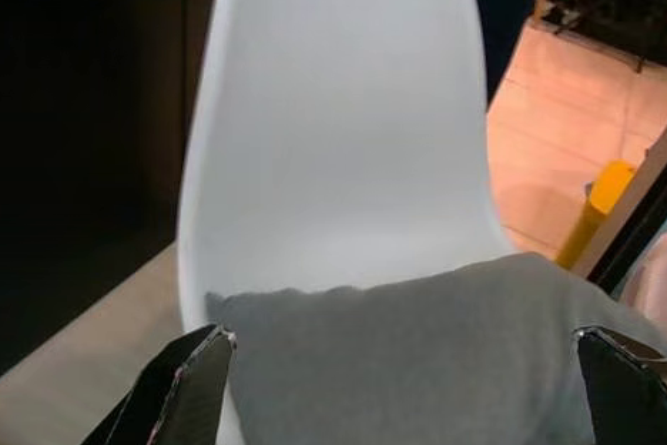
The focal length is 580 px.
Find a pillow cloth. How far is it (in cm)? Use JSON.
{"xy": [389, 400], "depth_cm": 44.1}
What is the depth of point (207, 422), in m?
0.097
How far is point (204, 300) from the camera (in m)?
0.551
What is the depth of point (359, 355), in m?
0.474
